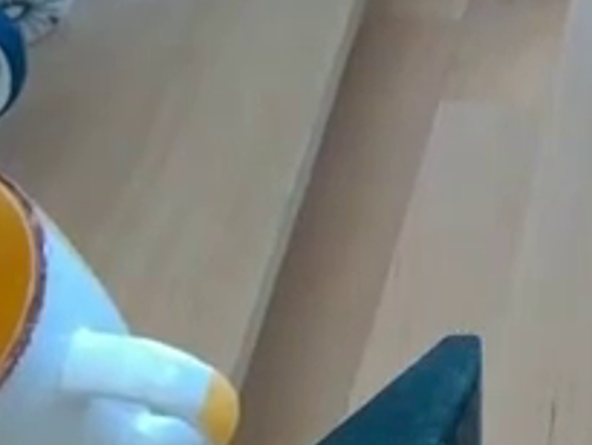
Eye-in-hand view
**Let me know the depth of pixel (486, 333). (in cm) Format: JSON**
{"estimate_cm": 34.9}

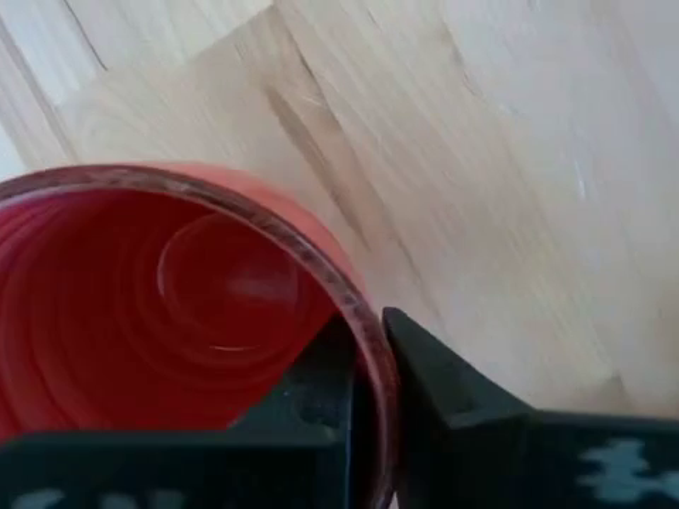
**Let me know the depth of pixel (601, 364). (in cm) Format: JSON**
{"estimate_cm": 17.1}

